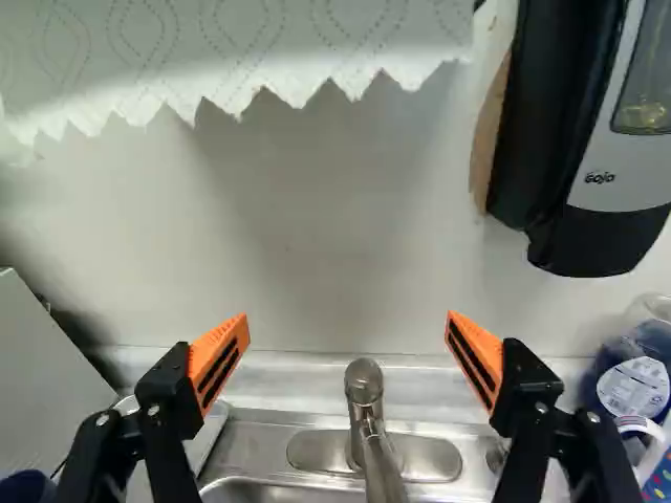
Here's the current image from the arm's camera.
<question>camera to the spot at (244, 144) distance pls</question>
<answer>About 28.0 centimeters.</answer>
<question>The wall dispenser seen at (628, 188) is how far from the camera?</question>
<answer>Estimated at 16.8 centimeters.</answer>
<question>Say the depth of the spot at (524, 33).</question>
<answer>Maybe 18.9 centimeters.</answer>
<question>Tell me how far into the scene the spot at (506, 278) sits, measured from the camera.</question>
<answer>Looks like 32.7 centimeters.</answer>
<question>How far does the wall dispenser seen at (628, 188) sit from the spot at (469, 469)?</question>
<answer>~39.6 centimeters</answer>
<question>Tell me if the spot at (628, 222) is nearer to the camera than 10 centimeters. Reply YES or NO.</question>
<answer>NO</answer>
